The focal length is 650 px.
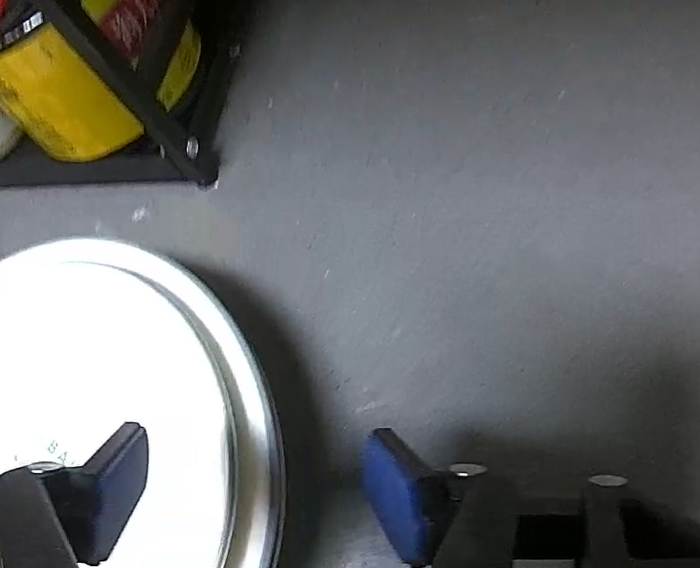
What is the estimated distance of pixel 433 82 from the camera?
268mm

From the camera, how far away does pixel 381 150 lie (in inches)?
10.21

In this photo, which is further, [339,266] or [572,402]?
[339,266]

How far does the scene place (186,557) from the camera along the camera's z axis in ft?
0.573

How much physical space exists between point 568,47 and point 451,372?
0.490 feet

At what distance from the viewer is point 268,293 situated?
245 millimetres

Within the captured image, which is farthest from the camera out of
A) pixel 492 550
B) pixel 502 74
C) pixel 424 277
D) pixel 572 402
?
pixel 502 74

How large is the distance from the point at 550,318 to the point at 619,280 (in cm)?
2.8

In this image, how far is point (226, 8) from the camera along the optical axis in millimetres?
305

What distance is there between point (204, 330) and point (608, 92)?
0.181 meters

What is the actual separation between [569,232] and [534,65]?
81mm

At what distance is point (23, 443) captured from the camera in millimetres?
228

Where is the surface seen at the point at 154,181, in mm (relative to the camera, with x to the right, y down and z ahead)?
(-89, -47, 288)

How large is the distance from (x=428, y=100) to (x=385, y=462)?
186 mm

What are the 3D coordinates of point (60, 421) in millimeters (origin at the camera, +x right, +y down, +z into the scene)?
(-112, 54, 233)

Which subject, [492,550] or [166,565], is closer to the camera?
[492,550]

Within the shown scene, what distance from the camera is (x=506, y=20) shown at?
272mm

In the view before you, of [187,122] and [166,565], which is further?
[187,122]

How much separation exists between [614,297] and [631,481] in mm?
61

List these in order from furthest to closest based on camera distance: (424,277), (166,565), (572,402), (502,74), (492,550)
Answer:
(502,74) > (424,277) > (572,402) > (166,565) > (492,550)

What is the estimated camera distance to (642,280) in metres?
0.206

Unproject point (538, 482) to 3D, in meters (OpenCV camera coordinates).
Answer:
(0.059, 0.060, 0.188)

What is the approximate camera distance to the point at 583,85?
0.246 meters
